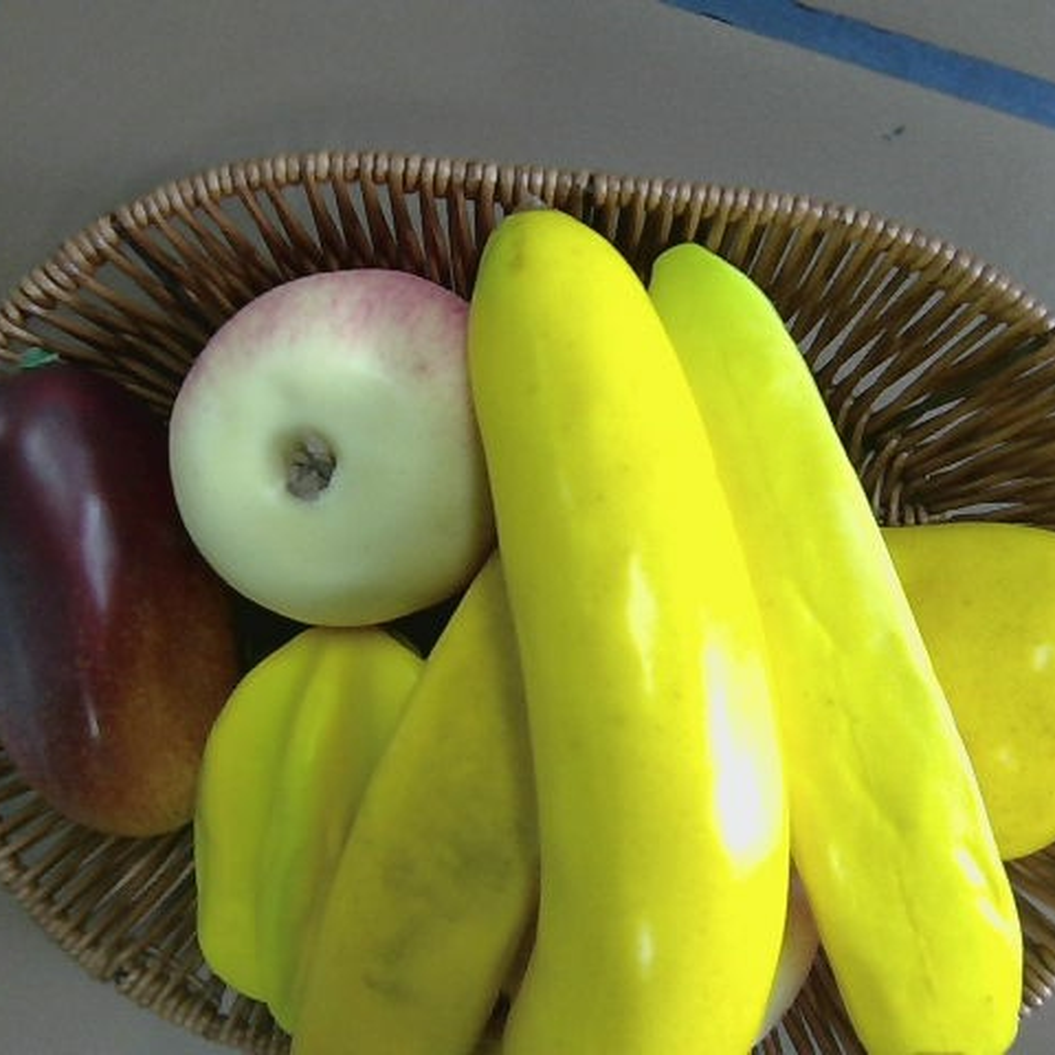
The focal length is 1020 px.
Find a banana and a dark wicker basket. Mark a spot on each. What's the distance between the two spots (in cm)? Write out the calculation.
Banana: pixel (660, 792), depth ≈ 14.3 cm
Dark wicker basket: pixel (972, 407), depth ≈ 23.5 cm
Difference across the image ≈ 10.8 cm
Depth difference = 23.5 − 14.3 = 9.2 cm
Straight-line distance = √(difference across the image² + depth difference²) = √(10.8² + 9.2²) = 14.2 cm
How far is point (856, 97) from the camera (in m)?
0.255
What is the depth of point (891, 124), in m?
0.255
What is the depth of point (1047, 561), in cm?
20.6
